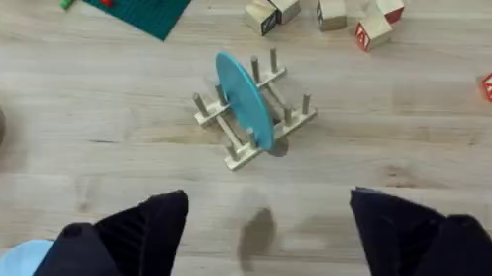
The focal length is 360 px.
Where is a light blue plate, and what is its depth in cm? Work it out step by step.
Location: (239, 86)
Edges: (222, 52), (268, 149)
Apparent size = sqrt((268 - 222)**2 + (149 - 52)**2) = 107 px
True size ~ 10.8 cm
Distance from the camera = focal length * true size / apparent size = 360 * 10.8 / 107 = 36.3 cm
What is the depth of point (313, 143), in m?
0.445
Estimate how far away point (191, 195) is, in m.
0.437
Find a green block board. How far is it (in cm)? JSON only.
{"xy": [151, 15], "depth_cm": 48.7}
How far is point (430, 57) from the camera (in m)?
0.463
